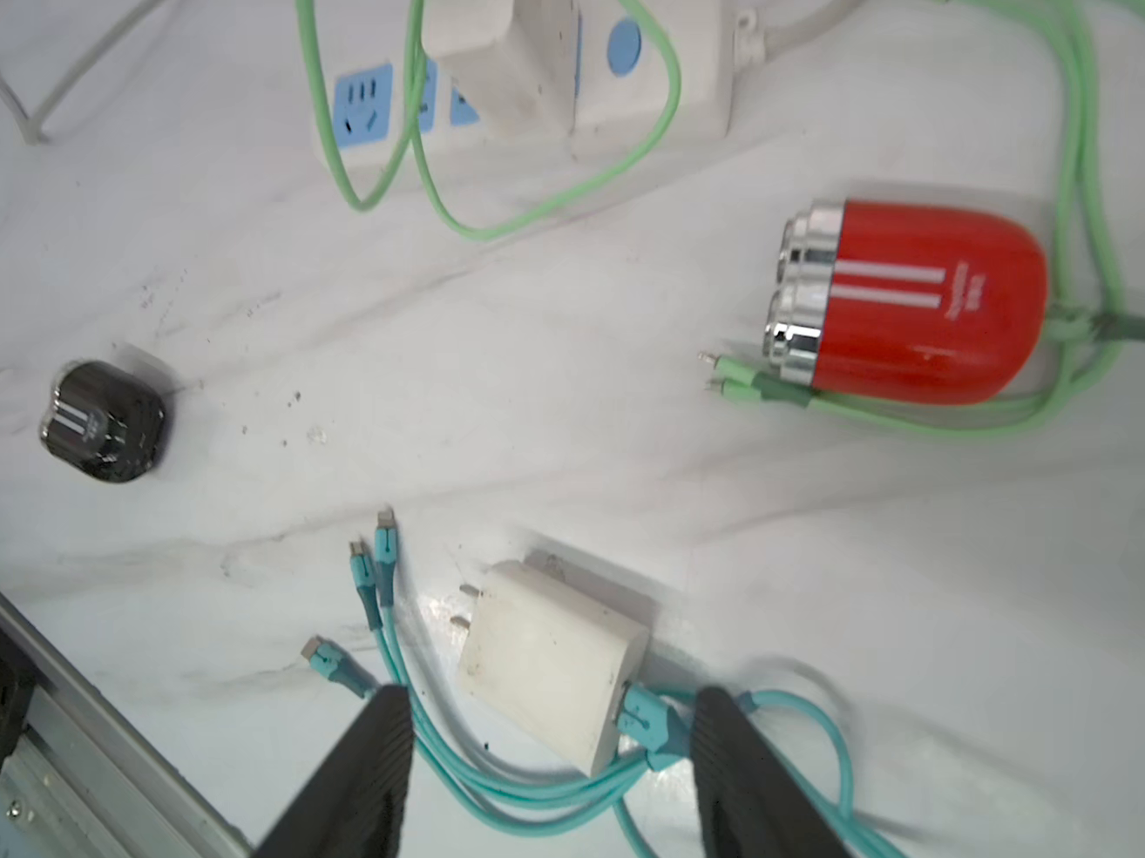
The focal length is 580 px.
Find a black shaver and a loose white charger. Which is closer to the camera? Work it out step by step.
Black shaver: pixel (105, 434), depth ~ 32.3 cm
Loose white charger: pixel (548, 663), depth ~ 20.6 cm
Depths: 20.6 < 32.3
Answer: loose white charger
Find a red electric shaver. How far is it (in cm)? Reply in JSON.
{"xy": [913, 303], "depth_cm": 17.1}
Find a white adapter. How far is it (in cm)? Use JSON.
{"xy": [503, 15], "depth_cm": 17.2}
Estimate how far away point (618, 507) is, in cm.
23.1
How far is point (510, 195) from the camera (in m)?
0.268
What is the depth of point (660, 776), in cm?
21.2
